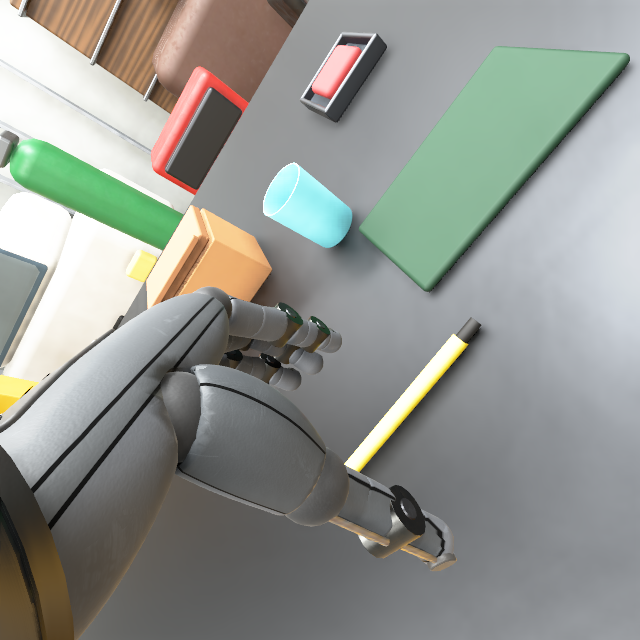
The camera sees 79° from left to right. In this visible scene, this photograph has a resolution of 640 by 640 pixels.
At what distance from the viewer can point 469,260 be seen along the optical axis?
1.063 feet

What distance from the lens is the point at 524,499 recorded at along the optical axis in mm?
236

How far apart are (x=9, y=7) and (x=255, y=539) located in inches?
170.67

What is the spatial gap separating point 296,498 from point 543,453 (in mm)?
212

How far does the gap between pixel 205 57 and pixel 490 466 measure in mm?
2914

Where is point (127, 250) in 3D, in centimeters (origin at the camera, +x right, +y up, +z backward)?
(-132.3, 47.8, -264.8)

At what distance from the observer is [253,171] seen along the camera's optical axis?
0.776 metres

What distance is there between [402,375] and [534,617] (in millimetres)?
175

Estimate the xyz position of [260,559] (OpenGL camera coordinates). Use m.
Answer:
(-0.060, -0.240, -0.387)

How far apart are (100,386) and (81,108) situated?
4336 mm

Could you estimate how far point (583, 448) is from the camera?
0.731ft

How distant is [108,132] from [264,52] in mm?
1967

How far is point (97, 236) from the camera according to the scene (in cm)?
253.0

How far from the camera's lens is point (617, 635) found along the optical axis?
18.8 centimetres

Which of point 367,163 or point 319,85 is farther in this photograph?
point 319,85

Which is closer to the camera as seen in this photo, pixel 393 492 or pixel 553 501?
pixel 393 492

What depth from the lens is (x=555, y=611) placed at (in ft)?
0.681

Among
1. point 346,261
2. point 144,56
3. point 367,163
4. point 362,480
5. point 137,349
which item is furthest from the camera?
point 144,56

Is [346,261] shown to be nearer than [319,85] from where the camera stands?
Yes

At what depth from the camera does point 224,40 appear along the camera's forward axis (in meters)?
2.414

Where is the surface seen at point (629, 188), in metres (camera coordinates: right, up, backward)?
(0.202, 0.086, -0.252)

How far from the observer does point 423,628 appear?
0.831 ft

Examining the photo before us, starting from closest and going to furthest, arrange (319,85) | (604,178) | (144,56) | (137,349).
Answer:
1. (137,349)
2. (604,178)
3. (319,85)
4. (144,56)
